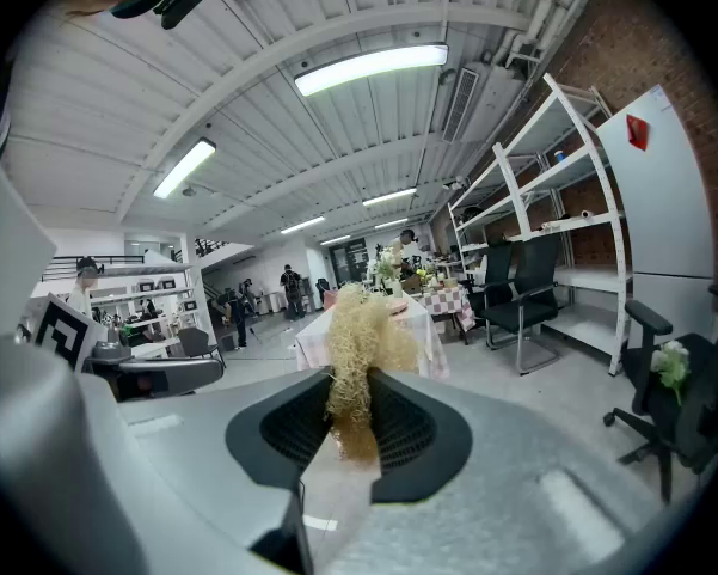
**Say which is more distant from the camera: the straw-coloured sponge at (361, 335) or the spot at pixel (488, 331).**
The spot at pixel (488, 331)

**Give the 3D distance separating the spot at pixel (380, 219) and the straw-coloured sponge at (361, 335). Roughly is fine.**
502cm

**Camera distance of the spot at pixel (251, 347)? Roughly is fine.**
330cm

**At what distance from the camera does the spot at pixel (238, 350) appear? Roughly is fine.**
320cm

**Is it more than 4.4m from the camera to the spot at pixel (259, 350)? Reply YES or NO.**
NO

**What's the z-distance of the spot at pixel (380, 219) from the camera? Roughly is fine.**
472cm

